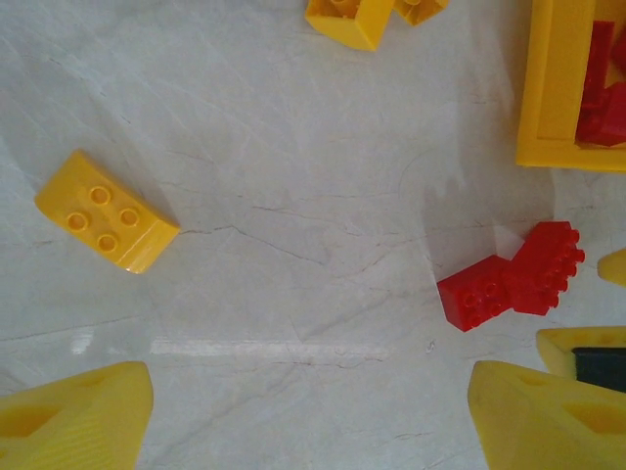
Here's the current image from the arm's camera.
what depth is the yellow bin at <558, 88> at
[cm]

20.9 cm.

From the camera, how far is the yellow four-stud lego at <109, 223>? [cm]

Depth: 18.3 cm.

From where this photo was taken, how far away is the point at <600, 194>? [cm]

Estimated at 28.2 cm.

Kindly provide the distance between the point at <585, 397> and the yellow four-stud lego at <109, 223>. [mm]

~188 mm

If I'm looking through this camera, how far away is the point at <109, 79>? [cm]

About 18.8 cm from the camera.

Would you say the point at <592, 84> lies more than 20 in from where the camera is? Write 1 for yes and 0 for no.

0

